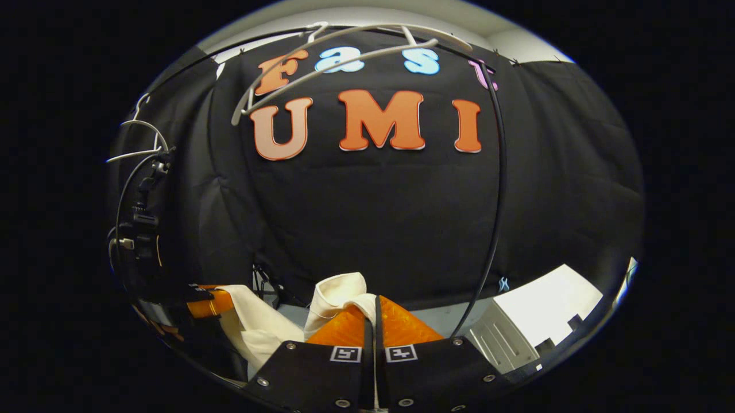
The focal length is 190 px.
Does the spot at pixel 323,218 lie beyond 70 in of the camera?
No.
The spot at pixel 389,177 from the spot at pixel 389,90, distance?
18.3 in.
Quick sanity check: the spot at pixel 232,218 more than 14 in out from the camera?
Yes.
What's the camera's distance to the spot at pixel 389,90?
26.0 in.
